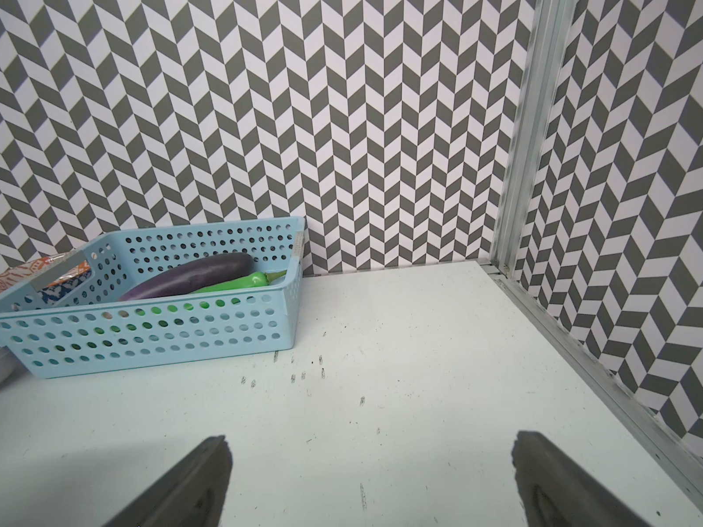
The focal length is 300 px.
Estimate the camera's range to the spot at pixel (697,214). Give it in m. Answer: Estimated at 0.262 m.
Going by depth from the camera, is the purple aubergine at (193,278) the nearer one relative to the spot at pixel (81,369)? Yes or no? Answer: no
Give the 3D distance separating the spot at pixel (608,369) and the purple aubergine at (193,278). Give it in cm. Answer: Looks like 53.9 cm.
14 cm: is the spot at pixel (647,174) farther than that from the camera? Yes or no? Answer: yes
